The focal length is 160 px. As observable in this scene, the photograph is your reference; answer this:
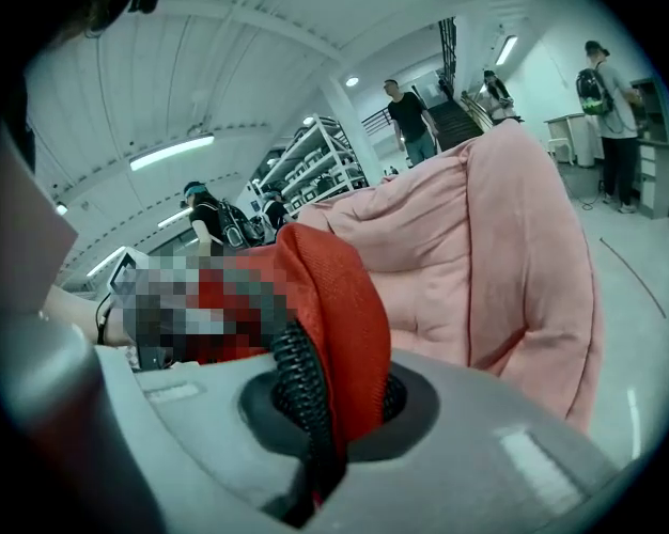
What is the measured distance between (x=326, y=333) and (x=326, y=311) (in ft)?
0.04

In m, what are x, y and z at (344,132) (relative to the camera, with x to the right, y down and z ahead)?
(0.139, -1.999, 1.985)

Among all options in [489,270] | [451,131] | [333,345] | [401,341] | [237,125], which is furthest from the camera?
[451,131]

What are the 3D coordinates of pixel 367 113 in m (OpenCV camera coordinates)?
(1.077, -5.231, 4.177)

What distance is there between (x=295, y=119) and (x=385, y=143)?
341.3 centimetres

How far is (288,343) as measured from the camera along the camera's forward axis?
0.238 ft

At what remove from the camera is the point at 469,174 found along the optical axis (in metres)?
0.21

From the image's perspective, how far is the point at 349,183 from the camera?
1.98m

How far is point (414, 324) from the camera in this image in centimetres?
32.8

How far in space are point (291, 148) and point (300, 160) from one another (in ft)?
1.30

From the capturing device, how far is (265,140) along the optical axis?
9.266 ft

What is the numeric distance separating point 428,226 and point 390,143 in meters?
5.99

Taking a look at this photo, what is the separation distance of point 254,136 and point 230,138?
0.52m

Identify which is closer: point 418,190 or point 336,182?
point 418,190

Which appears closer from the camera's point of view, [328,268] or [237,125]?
[328,268]

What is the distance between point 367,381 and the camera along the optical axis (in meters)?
0.07

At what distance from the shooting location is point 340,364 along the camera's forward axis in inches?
2.90

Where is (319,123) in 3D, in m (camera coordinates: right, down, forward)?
(-0.213, -1.852, 1.663)

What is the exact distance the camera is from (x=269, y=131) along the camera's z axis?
2598mm

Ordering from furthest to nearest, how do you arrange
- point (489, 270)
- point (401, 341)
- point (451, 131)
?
1. point (451, 131)
2. point (401, 341)
3. point (489, 270)

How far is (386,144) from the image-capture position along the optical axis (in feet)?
14.61

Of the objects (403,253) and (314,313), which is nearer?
(314,313)

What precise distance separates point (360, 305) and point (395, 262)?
0.30 meters
